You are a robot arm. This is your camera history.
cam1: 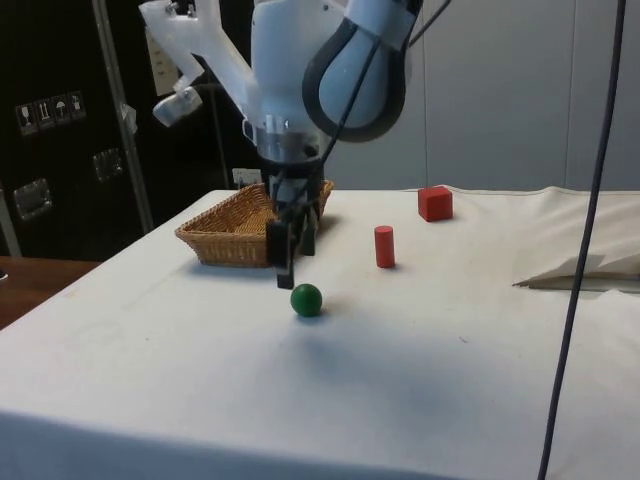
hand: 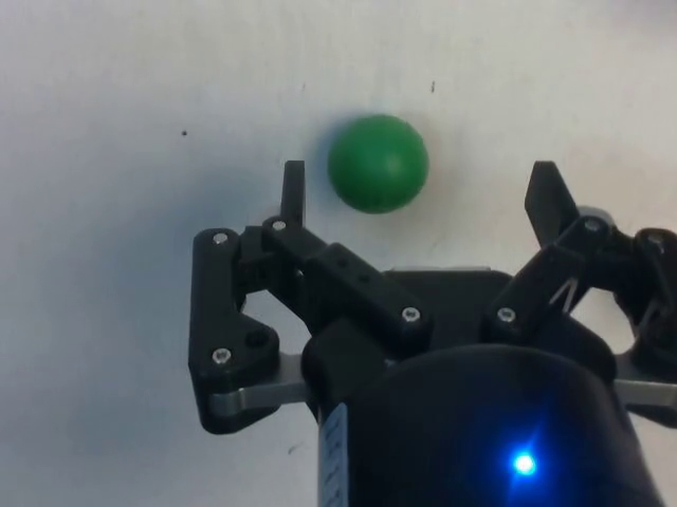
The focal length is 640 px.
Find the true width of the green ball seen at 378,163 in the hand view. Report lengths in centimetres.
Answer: Roughly 4.4cm.
